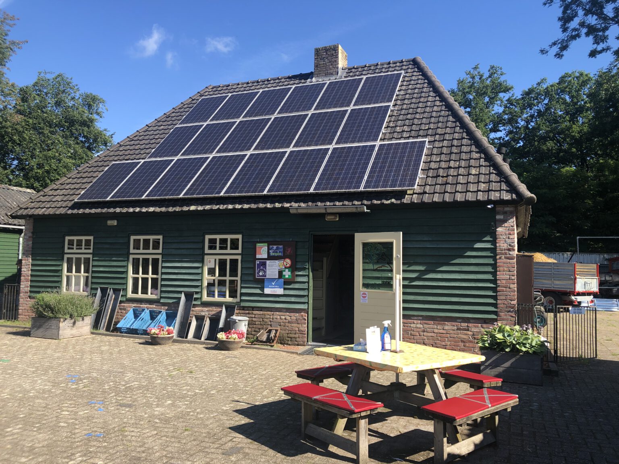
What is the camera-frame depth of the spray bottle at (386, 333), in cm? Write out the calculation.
Edge pixels: (385, 320), (386, 350)
True size across the view ≈ 36.8 cm
Size in the image = √((386 - 385)² + (350 - 320)²) = 30 px
Focal length ≈ 460 px
Depth = focal length · true size / size in the image = 460 · 36.8 / 30 = 564.3 cm
